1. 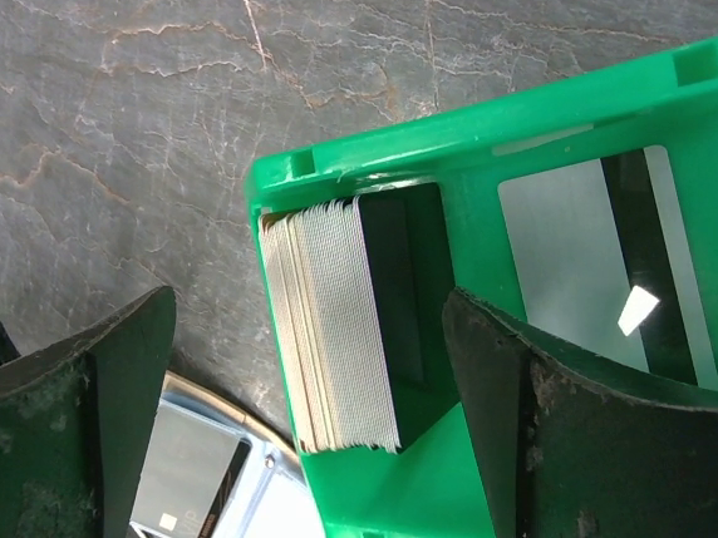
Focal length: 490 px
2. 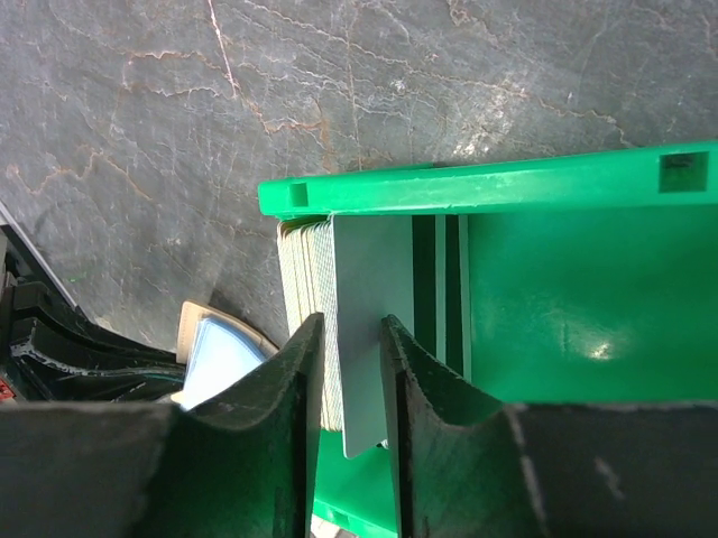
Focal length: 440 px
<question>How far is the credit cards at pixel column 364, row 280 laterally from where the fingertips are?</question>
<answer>0.5 cm to the right</answer>
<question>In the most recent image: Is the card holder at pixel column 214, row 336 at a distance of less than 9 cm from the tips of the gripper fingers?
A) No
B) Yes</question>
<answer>A</answer>
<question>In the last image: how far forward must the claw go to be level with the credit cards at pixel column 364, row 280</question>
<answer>0.9 cm</answer>
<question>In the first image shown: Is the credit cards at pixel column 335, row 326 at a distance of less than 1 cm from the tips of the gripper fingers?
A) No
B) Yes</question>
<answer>A</answer>
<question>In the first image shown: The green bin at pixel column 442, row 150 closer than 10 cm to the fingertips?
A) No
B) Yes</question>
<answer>B</answer>
